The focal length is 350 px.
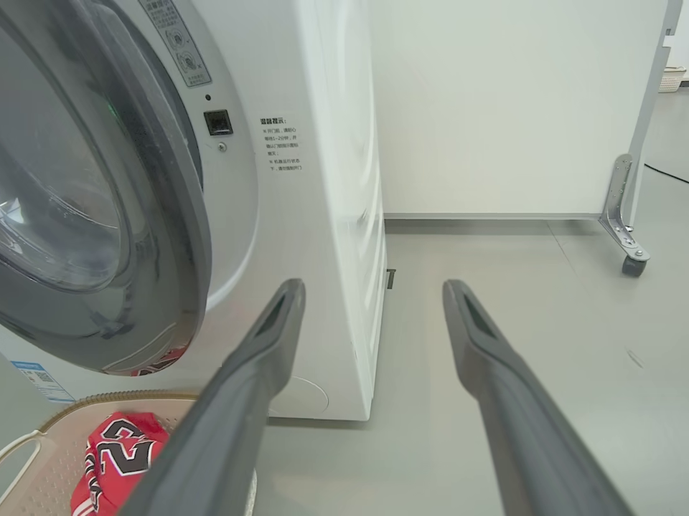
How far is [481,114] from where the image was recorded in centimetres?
76.3

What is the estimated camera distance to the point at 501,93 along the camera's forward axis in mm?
732

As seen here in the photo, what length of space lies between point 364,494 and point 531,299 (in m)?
0.50

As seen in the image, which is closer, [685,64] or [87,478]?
[87,478]

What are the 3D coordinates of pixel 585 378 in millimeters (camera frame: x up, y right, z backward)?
(-193, 385, -544)

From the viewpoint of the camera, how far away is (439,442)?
19.33 inches

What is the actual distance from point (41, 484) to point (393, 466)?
0.43m

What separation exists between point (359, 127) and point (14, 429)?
0.77 m

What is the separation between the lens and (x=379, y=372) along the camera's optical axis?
606 millimetres

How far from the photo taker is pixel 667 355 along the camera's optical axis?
1.812 ft

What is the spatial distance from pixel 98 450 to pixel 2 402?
453 millimetres

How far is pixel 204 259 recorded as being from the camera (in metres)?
0.25

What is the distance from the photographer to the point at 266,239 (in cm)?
34.2

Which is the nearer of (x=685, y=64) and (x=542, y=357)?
(x=542, y=357)

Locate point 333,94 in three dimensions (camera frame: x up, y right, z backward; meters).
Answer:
(0.146, -0.010, -0.313)

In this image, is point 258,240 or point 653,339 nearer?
point 258,240

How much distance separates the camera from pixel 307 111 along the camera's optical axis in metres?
0.27

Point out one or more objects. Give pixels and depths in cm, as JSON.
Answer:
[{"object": "washing machine", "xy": [288, 236], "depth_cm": 33.7}]
